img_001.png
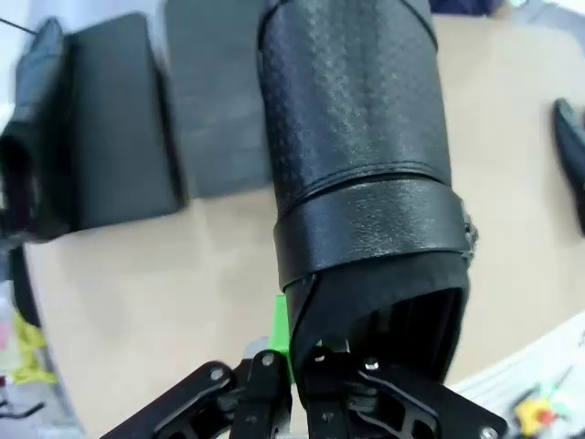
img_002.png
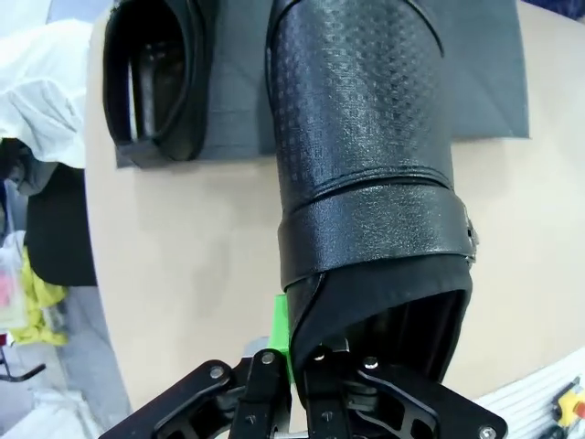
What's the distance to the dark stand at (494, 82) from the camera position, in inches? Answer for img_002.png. 11.3
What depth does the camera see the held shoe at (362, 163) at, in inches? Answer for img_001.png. 3.8
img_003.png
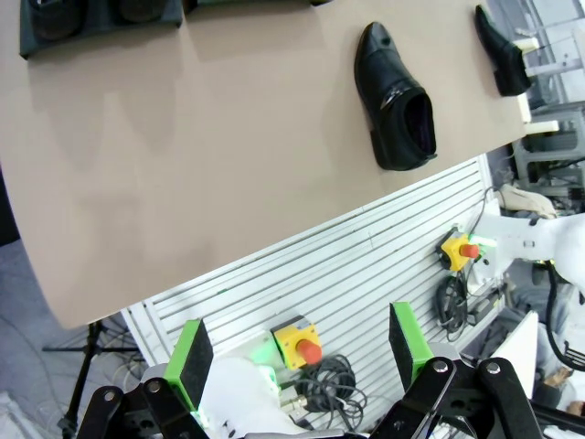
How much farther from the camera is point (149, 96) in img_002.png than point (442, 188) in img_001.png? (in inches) 5.6
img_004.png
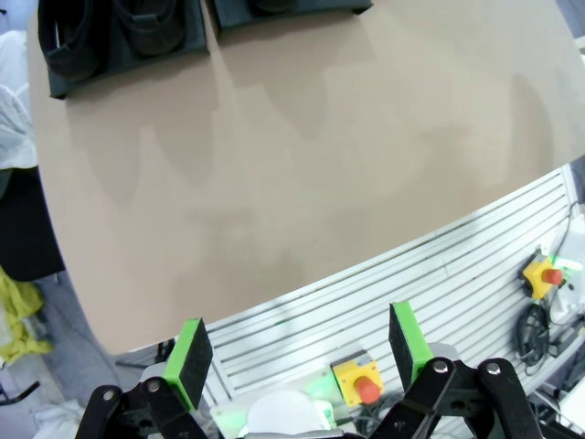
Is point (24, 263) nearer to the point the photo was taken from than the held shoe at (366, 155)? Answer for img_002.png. Nope
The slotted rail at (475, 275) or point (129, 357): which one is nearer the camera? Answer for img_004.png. slotted rail at (475, 275)
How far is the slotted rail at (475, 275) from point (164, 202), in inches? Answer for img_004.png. 24.2
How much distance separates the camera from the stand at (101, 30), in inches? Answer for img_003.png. 11.9
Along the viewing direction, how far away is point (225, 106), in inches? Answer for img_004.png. 16.2
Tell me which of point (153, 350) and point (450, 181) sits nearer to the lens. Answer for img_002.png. point (450, 181)
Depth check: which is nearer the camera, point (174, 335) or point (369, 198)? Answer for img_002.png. point (369, 198)
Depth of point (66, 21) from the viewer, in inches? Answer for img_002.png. 17.2
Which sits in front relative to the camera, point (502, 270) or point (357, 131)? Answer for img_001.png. point (357, 131)
